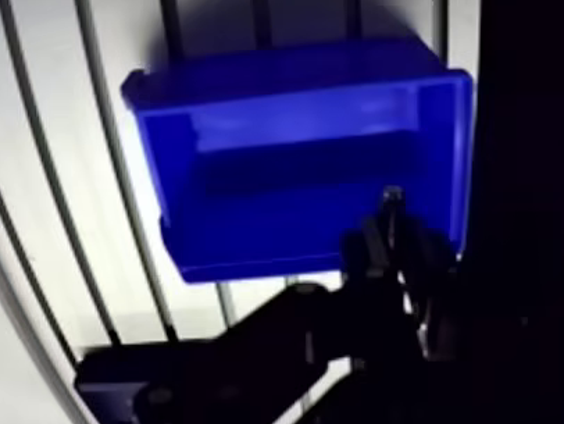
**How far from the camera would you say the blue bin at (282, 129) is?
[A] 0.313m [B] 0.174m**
[A] 0.313m

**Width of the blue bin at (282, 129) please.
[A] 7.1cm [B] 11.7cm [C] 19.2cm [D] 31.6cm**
[B] 11.7cm

